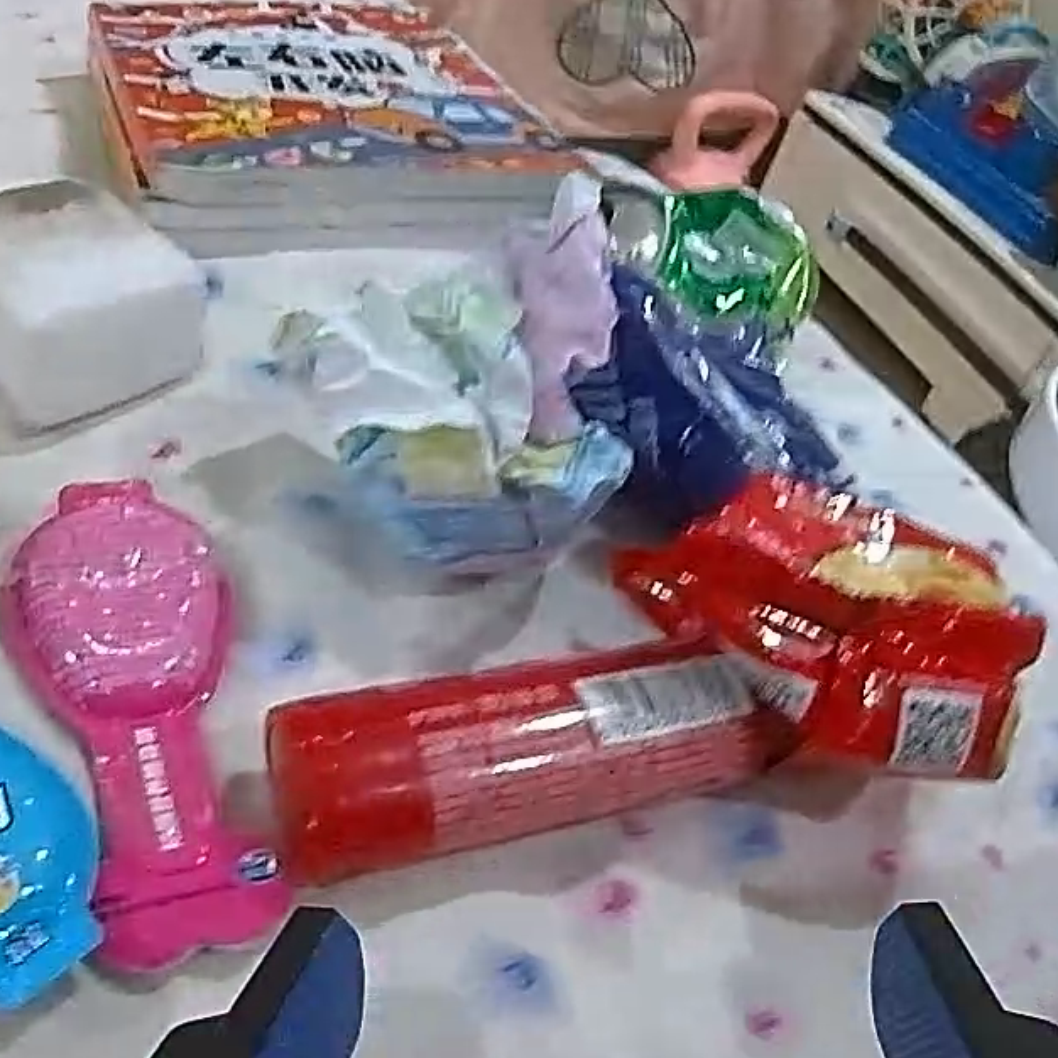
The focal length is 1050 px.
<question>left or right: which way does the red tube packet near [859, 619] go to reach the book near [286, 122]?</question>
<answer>left</answer>
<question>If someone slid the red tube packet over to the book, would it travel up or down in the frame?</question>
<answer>up</answer>
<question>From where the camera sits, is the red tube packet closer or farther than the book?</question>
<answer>closer</answer>
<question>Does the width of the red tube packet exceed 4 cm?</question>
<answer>yep</answer>
